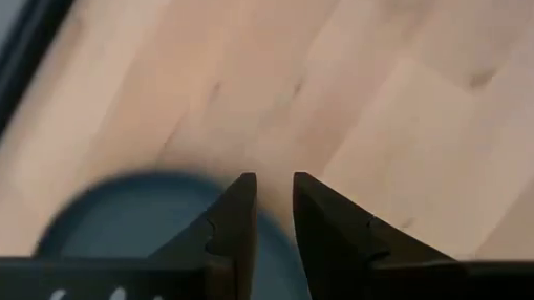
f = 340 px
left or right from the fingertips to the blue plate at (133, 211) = Left
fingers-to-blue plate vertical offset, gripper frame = Down: 7 cm
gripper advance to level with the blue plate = 10 cm
